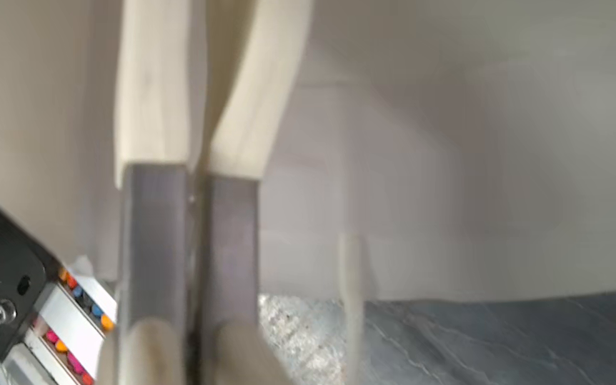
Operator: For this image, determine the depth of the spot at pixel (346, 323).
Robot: 0.186 m
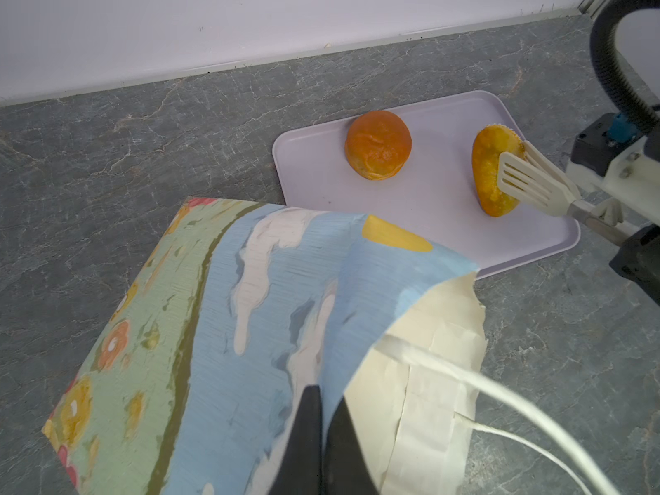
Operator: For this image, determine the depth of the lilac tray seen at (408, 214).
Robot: 0.391 m
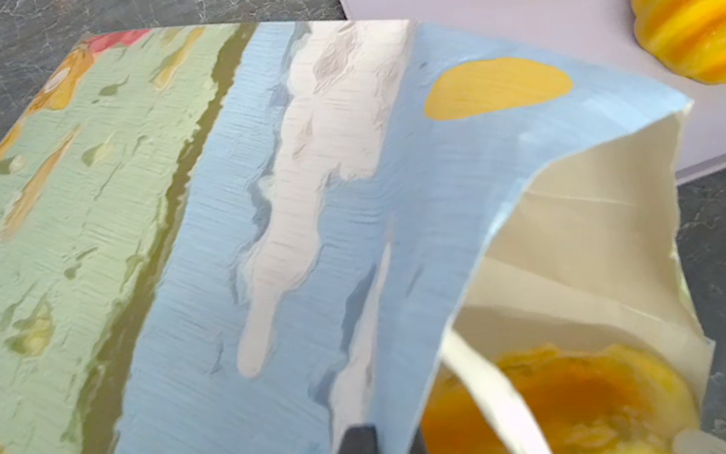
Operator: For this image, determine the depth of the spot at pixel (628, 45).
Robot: 0.371 m
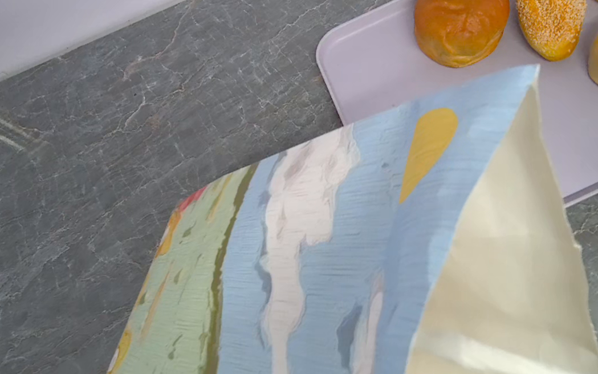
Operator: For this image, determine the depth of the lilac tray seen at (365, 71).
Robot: 0.411 m
